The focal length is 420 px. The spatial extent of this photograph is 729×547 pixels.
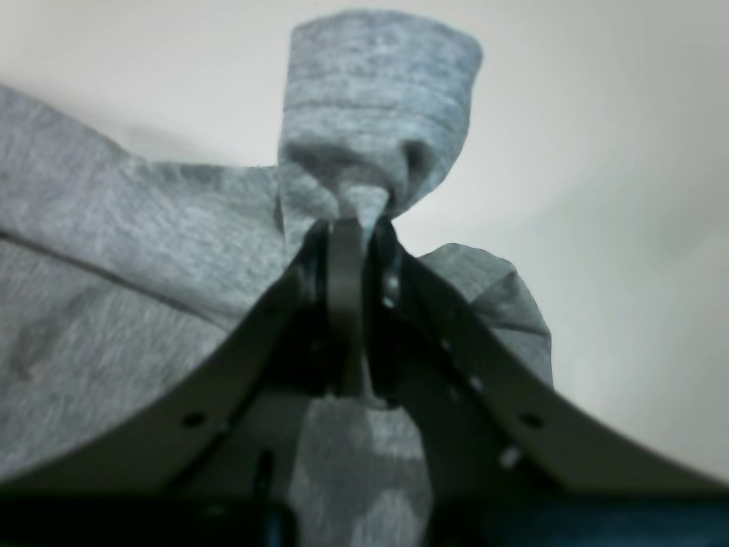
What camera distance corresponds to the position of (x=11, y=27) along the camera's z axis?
0.202 meters

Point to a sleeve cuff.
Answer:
[378,84]

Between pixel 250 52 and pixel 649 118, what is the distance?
0.220 meters

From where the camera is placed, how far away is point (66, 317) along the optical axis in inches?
7.62

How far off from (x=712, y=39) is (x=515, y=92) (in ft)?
0.402

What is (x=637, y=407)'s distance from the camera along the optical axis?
0.755 ft

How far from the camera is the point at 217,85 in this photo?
0.209 metres

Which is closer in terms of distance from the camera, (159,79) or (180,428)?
(180,428)

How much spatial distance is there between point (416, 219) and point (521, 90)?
0.300 ft

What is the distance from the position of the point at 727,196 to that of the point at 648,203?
49mm

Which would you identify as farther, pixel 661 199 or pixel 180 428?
pixel 661 199

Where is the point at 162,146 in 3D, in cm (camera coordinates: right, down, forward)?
(-9.6, -6.1, 20.6)

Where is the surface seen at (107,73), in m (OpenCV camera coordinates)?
(-0.123, -0.096, 0.205)

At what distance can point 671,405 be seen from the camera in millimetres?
232

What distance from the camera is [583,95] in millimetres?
224

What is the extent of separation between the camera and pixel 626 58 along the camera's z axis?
0.226 m

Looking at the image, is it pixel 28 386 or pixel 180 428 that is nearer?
pixel 180 428

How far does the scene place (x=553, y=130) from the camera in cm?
22.3
